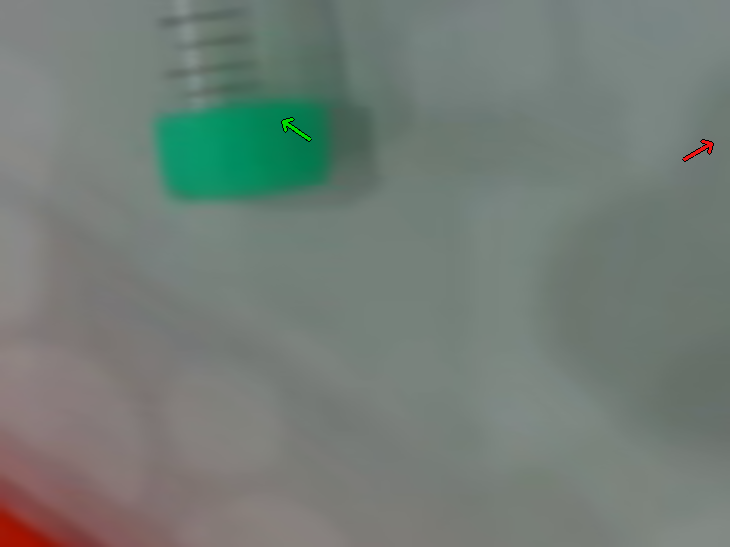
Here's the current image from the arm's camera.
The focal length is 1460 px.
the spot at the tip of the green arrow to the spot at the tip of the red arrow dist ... 56 mm
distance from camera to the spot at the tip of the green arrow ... 192 mm
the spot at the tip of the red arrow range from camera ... 187 mm
